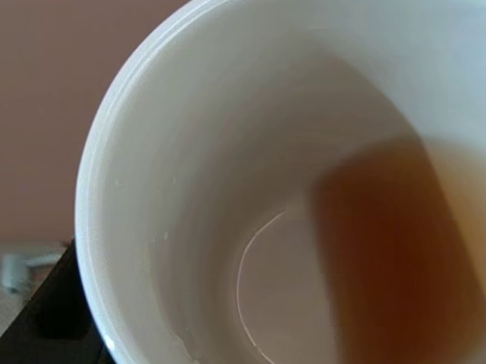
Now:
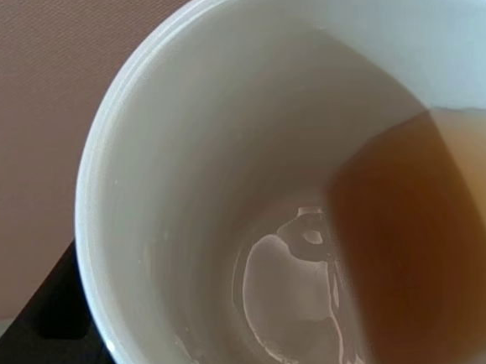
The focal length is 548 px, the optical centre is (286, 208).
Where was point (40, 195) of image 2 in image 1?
out of view
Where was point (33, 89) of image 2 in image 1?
out of view
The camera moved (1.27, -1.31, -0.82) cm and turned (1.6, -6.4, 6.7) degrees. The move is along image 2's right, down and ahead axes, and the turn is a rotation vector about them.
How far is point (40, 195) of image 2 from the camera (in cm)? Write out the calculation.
In image 1: out of view, so can't triangulate
Estimated depth ≈ 35.0 cm
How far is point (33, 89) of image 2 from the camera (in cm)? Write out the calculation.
In image 1: out of view, so can't triangulate
Estimated depth ≈ 30.0 cm
